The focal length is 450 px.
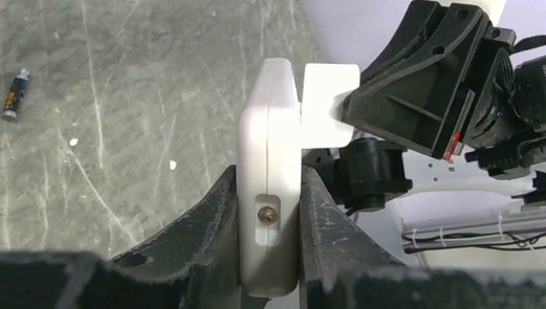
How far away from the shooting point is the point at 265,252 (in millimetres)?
113

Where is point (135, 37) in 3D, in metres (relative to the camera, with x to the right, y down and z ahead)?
(-0.140, -0.121, 0.462)

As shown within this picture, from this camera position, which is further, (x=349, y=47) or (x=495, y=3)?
(x=349, y=47)

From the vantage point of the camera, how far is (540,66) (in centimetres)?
32.1

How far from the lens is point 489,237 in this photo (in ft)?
2.645

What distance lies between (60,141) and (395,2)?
593 mm

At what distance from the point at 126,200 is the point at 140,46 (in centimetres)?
16.0

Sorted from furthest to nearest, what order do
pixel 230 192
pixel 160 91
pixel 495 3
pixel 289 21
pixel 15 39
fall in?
pixel 289 21
pixel 160 91
pixel 15 39
pixel 495 3
pixel 230 192

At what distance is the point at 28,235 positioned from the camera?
0.345 meters

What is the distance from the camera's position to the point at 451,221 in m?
0.863

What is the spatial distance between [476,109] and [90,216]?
0.311 m

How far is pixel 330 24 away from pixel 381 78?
0.606m

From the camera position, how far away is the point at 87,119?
40.0 cm

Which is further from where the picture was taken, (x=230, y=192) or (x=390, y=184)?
(x=390, y=184)

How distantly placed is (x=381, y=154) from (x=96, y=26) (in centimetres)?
34.5

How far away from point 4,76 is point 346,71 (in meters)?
0.268

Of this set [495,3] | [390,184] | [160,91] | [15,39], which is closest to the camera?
[495,3]

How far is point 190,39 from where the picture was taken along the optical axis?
1.727ft

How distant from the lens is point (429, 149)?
11.15 inches

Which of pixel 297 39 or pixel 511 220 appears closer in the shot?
pixel 297 39

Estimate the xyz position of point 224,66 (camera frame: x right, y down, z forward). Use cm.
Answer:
(-6.0, -11.1, 56.6)

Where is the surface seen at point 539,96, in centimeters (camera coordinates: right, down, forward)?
(19.7, -4.2, 32.1)

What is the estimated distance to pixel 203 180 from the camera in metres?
0.497
